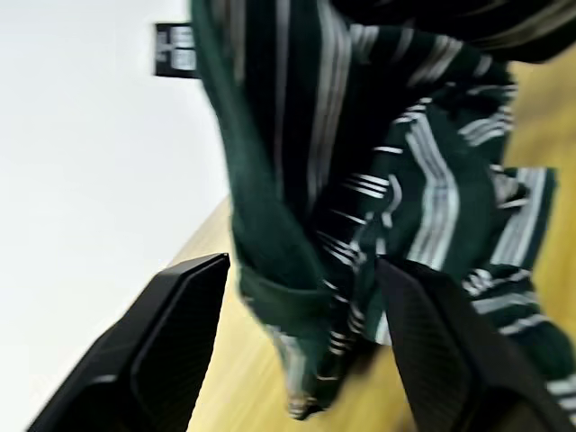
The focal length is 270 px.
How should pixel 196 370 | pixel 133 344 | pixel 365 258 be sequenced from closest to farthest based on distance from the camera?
pixel 133 344 < pixel 196 370 < pixel 365 258

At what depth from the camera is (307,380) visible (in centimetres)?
12.9

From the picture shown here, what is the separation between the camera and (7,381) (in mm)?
562

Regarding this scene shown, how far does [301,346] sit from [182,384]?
0.070 meters

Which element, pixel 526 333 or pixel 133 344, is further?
pixel 526 333

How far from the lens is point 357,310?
118 millimetres

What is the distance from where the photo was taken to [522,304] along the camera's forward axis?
0.343ft

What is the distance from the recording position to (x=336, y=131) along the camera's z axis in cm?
11.1

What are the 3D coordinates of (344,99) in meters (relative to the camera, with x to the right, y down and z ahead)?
(0.020, -0.052, 0.105)

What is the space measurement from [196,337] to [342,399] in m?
0.090

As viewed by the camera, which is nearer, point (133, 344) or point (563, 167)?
point (133, 344)

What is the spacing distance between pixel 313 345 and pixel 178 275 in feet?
0.256

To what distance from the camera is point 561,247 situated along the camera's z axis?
0.362ft

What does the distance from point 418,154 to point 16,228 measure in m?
0.764

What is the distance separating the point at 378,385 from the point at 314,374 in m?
0.029

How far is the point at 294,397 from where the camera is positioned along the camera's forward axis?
135 mm

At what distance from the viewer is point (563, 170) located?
0.132 meters

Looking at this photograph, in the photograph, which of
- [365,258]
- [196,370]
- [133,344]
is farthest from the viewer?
[365,258]

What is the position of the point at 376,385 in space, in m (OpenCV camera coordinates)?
(0.038, 0.068, 0.123)

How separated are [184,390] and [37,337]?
30.20 inches

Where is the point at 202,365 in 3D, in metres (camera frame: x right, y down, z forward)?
(-0.026, 0.038, 0.078)

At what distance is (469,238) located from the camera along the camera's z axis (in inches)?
4.63
